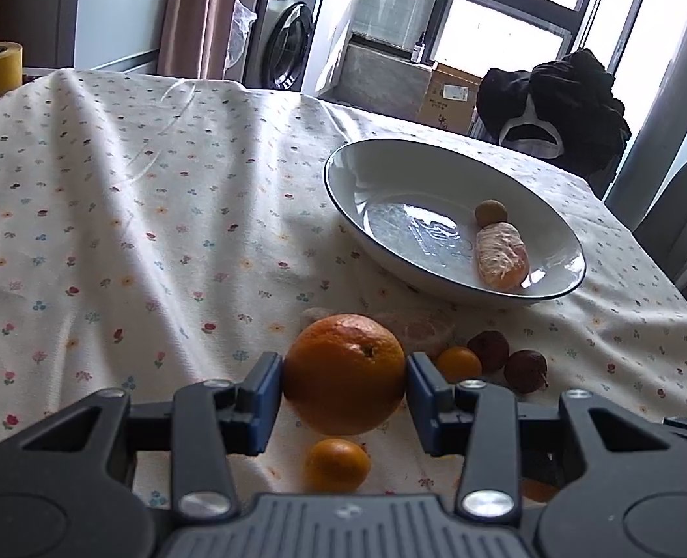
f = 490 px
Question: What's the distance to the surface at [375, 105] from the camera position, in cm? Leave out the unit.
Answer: 277.5

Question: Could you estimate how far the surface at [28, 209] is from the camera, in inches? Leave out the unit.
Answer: 10.6

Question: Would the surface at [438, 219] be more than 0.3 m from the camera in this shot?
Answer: yes

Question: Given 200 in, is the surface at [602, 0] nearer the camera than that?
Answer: yes

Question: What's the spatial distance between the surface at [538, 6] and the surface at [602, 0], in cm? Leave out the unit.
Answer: 41.6

